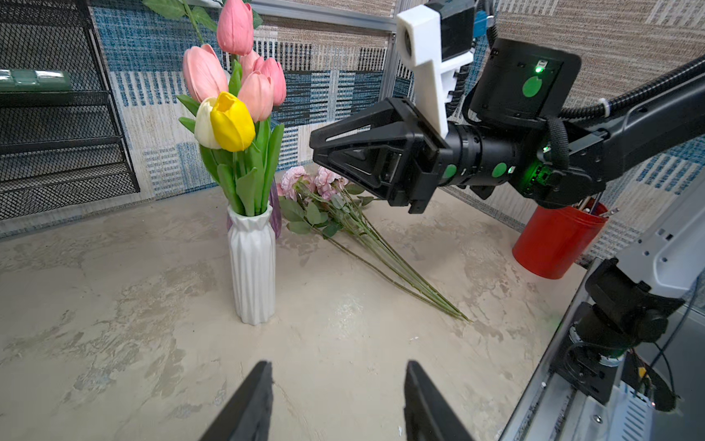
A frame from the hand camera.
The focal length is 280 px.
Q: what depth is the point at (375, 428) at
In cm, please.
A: About 33.6 cm
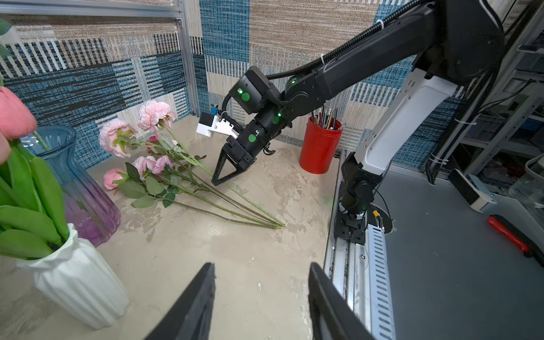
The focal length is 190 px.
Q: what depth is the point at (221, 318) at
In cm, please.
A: About 32.4 cm
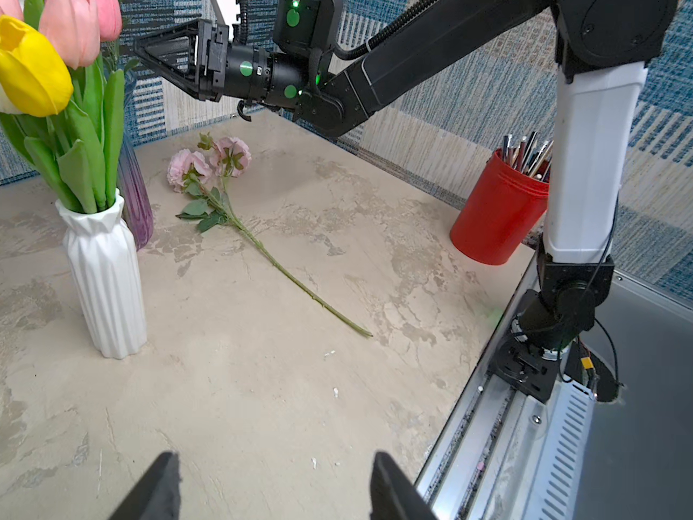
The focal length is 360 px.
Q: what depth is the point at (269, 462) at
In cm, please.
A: About 34.3 cm
